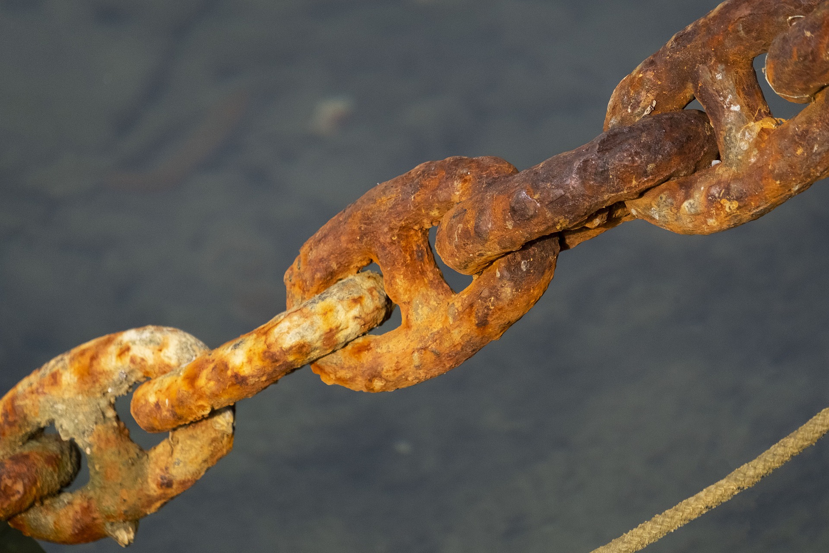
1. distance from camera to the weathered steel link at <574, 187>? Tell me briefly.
Around 669 mm.
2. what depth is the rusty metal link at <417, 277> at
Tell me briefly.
Depth: 796 mm.
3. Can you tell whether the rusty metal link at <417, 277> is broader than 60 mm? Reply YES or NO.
YES.
